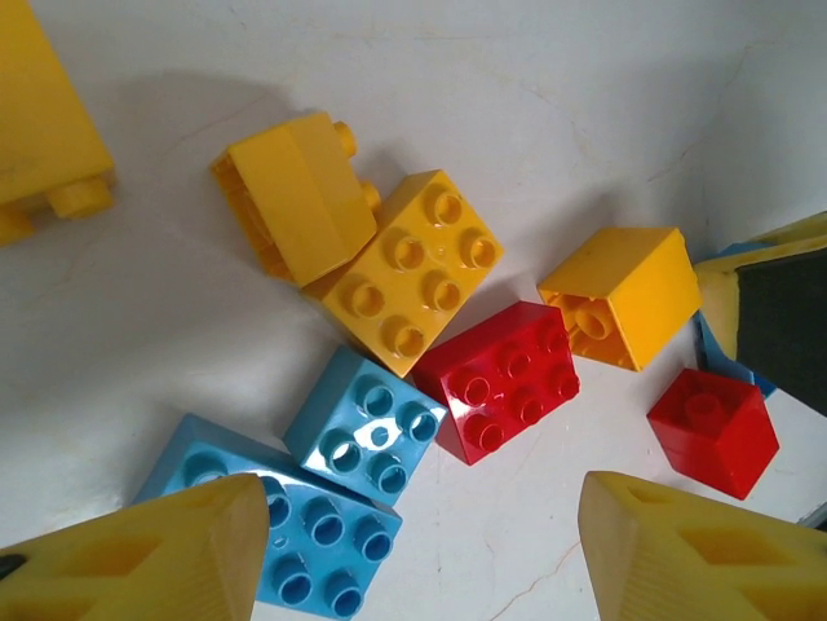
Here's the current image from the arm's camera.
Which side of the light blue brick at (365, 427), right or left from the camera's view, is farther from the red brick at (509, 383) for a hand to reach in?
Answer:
left
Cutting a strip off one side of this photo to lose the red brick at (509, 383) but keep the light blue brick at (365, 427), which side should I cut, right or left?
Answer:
right
